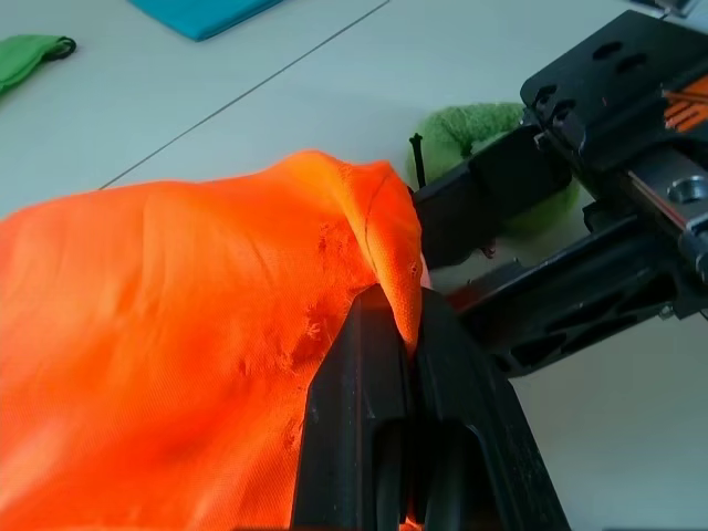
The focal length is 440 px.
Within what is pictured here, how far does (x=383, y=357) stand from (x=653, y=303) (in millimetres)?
66

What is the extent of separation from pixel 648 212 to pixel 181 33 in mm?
359

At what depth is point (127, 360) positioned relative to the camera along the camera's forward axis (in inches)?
4.61

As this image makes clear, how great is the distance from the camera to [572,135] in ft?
0.324

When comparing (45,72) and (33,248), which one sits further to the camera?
(45,72)

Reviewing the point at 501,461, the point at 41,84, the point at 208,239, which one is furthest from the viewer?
the point at 41,84

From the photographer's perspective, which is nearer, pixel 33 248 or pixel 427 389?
pixel 427 389

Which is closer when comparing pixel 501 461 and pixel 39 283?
pixel 501 461

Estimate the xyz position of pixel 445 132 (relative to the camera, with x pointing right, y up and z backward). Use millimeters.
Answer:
(38, 55, -180)

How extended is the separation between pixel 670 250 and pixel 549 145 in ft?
0.175

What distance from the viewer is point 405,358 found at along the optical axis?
0.069 metres

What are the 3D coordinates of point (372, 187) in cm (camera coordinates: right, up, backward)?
(0.5, 1.8, -10.2)

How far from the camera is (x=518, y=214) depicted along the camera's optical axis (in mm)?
140

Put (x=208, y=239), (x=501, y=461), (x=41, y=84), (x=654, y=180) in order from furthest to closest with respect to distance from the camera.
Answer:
1. (x=41, y=84)
2. (x=208, y=239)
3. (x=654, y=180)
4. (x=501, y=461)

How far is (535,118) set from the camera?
0.123 meters

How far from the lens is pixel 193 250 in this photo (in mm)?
130

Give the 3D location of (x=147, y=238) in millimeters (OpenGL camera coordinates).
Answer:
(-66, 9, -141)

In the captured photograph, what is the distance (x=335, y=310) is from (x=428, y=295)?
30mm

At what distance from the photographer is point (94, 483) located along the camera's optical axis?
0.340 feet

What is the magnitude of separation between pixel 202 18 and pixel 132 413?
1.103 feet

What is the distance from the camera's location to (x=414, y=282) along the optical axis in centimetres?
8.0

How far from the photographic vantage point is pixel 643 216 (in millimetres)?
92

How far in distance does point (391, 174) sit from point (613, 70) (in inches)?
2.22
